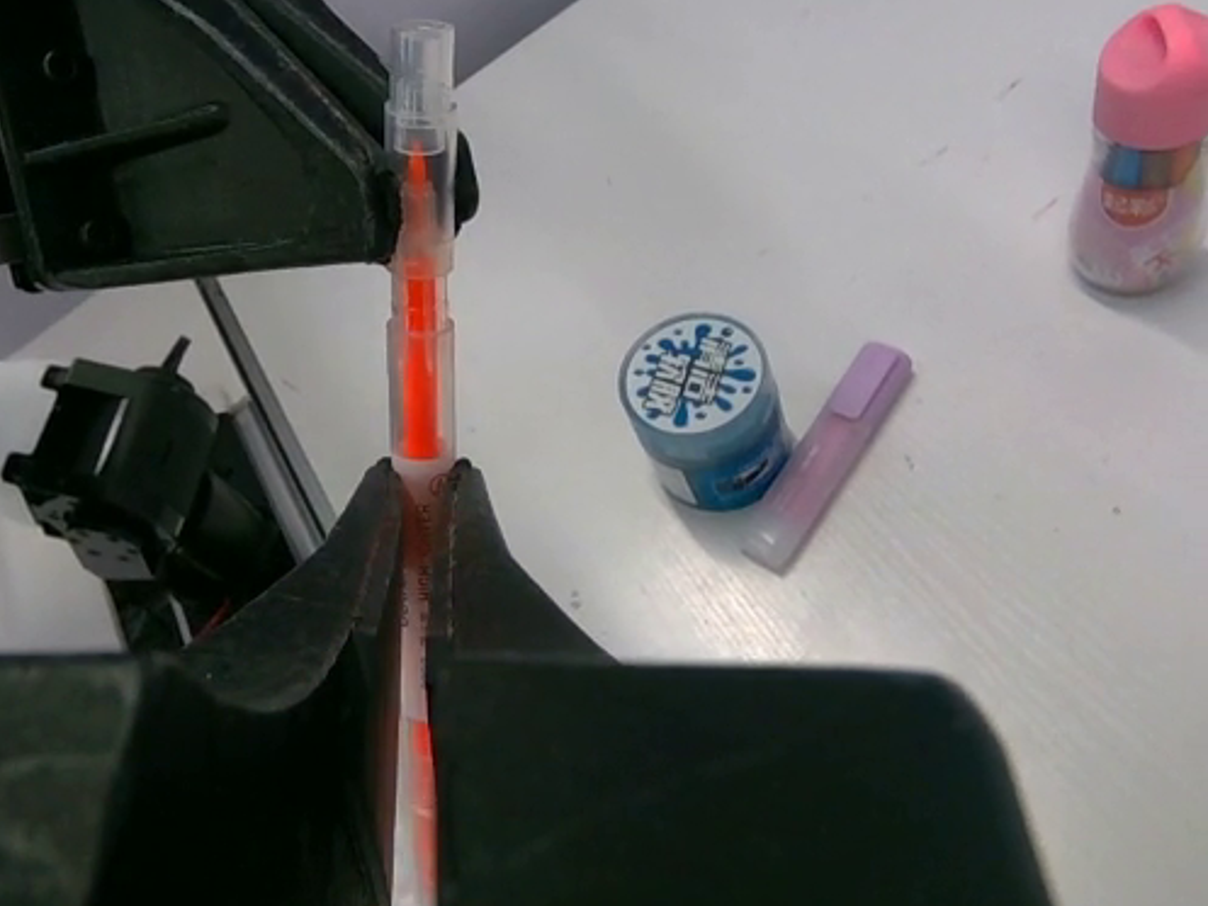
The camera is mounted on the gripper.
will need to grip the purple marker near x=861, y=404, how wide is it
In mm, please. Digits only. 26
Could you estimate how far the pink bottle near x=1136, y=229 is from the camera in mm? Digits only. 385
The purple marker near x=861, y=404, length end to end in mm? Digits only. 116
